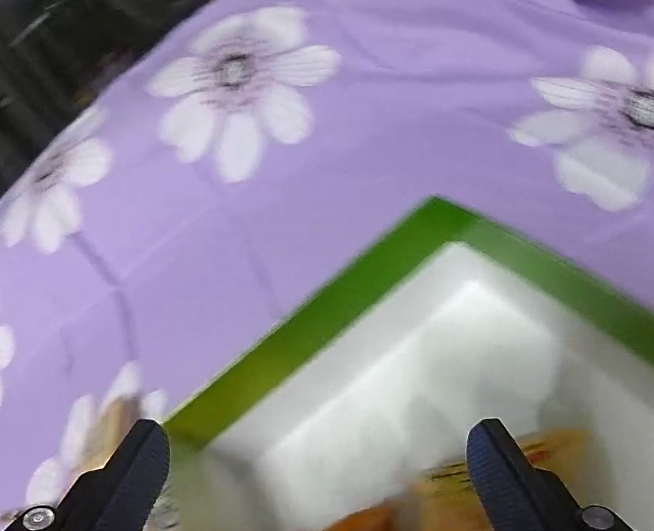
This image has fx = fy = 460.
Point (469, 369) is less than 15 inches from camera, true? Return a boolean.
True
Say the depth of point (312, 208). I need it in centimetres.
42.9
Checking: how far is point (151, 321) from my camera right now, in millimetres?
446
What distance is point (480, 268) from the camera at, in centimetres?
25.2
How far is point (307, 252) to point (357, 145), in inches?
5.5
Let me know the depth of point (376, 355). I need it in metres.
0.265
